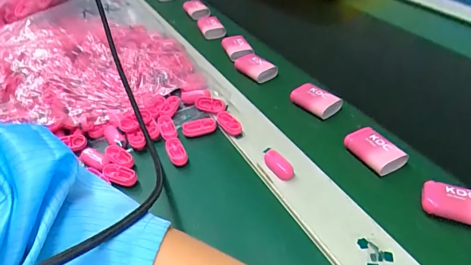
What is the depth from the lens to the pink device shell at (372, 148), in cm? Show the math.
Edge pixels: (353, 132), (398, 169)
Real span parallel to the image plane ≈ 5.5 cm
Span in pixels = √((398 - 353)² + (169 - 132)²) = 58 px
Focal length ≈ 370 px
Depth = focal length · real span / span in pixels = 370 · 5.5 / 58 = 35.1 cm
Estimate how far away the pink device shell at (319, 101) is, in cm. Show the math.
Edge pixels: (295, 88), (337, 112)
Real span parallel to the image plane ≈ 5.5 cm
Span in pixels = √((337 - 295)² + (112 - 88)²) = 48 px
Depth = focal length · real span / span in pixels = 370 · 5.5 / 48 = 42.4 cm
